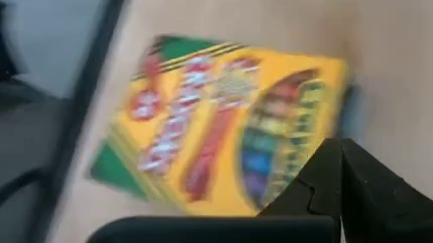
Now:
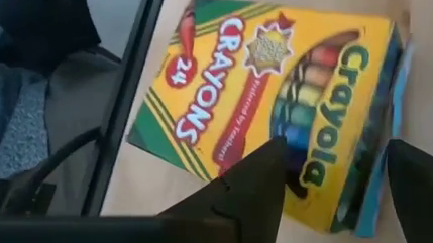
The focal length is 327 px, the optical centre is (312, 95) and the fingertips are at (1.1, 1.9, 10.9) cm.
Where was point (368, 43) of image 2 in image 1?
[326, 80]
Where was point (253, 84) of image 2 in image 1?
[220, 116]
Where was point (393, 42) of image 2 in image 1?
[346, 79]
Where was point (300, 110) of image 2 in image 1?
[265, 138]
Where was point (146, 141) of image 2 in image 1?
[110, 175]
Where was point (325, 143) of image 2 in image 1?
[290, 168]
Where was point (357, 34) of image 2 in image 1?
[315, 72]
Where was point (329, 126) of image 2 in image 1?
[293, 152]
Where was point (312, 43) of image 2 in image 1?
[275, 80]
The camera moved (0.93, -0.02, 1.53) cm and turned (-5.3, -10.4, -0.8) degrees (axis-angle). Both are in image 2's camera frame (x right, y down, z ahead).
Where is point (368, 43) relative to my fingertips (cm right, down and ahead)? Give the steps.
Match in image 1: (326, 80)
Lens distortion: small
With the camera's turn undone = (326, 80) rotated by (5.3, 10.4, 0.8) degrees = (387, 49)
Disparity in x = 387 - 368 = 19 px
Pixels from centre = 387 - 312 = 75 px
Depth = (focal length × move right - pixels from centre × move ahead) / disparity = (327 × 0.93 - 75 × 1.53) / 19 = (304.11 - 114.75) / 19 = 189.36 / 19 = 10.0 cm
Right of the camera = (x - centre x) × depth / focal length = (368 - 312) × 10.0 / 327 = 1.7 cm
Down from the camera = (y - centre y) × depth / focal length = (43 - 95) × 10.0 / 327 = -1.6 cm
From the fingertips = (right, down, depth) - fingertips = (1.7, -1.6, 10.0) - (1.1, 1.9, 10.9) = (0.6, -3.5, -0.9) cm
Would the fingertips close on that exact spot? no
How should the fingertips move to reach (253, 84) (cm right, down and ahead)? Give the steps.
Match in image 1: (220, 116)
Lens distortion: small
With the camera's turn undone = (220, 116) rotated by (5.3, 10.4, 0.8) degrees = (282, 85)
Disparity in x = 282 - 253 = 29 px
Pixels from centre = 282 - 312 = -30 px
Depth = (focal length × move right - pixels from centre × move ahead) / disparity = (327 × 0.93 - (-30) × 1.53) / 29 = (304.11 - (-45.9)) / 29 = 350.01 / 29 = 12.1 cm
Right of the camera = (x - centre x) × depth / focal length = (253 - 312) × 12.1 / 327 = -2.2 cm
Down from the camera = (y - centre y) × depth / focal length = (84 - 95) × 12.1 / 327 = -0.4 cm
From the fingertips = (right, down, depth) - fingertips = (-2.2, -0.4, 12.1) - (1.1, 1.9, 10.9) = (-3.3, -2.3, 1.2) cm
Would the fingertips close on that exact spot? no
